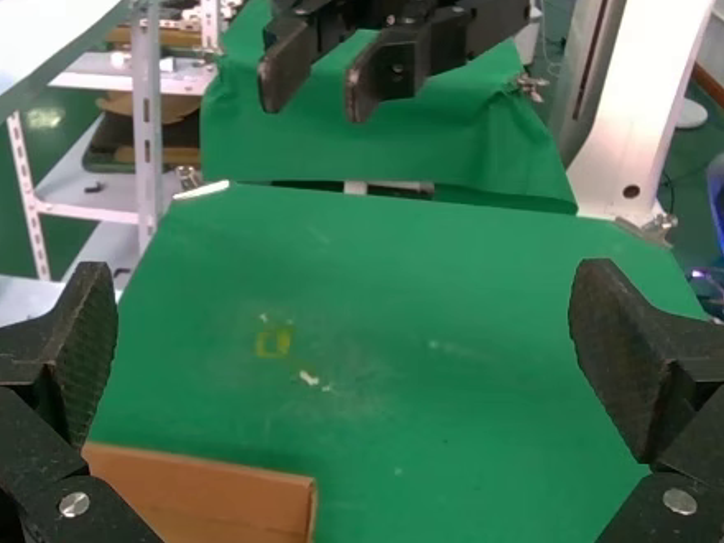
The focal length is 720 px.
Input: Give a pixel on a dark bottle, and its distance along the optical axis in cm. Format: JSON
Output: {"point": null, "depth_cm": null}
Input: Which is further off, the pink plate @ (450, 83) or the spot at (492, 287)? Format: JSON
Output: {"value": null}
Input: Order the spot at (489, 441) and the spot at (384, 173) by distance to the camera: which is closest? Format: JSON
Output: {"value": "spot at (489, 441)"}
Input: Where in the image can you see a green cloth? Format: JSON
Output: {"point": [417, 308]}
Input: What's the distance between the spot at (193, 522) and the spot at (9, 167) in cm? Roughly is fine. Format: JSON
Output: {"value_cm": 232}
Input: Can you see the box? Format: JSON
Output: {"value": true}
